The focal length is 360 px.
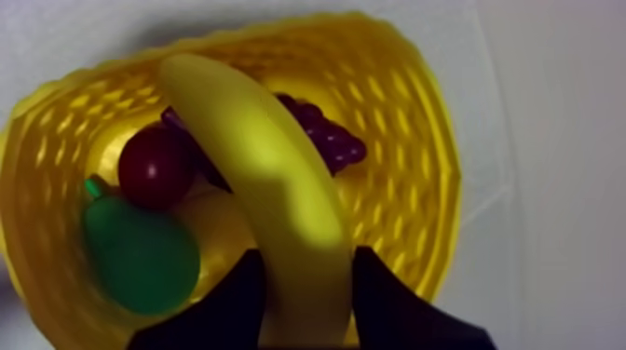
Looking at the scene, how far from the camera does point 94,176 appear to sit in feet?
0.55

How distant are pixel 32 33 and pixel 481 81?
0.36 m

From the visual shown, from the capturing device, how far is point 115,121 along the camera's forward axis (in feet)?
0.55

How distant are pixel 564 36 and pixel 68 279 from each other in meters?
0.38

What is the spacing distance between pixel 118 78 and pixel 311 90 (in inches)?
5.23

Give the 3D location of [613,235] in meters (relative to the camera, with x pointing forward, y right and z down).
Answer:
(0.282, 0.299, 0.062)

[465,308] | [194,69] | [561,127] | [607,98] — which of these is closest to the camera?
[194,69]

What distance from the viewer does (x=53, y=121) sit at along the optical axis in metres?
0.12

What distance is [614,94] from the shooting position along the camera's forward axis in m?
0.23

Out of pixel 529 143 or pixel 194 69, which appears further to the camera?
pixel 529 143

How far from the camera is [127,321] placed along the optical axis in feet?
0.54

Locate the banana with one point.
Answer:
(252, 177)

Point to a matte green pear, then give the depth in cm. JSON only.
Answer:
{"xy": [140, 262], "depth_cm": 16.6}

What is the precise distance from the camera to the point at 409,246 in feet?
0.74

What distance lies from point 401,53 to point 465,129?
17.3 centimetres

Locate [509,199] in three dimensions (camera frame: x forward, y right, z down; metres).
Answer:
(0.365, 0.206, 0.026)

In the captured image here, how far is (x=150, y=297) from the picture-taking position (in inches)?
6.71

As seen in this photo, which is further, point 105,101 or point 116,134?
point 116,134

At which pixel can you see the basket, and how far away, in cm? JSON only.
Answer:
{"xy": [411, 140], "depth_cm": 20.7}

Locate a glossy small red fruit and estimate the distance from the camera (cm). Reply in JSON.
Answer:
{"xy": [156, 166], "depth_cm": 16.2}

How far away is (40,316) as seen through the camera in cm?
11.4
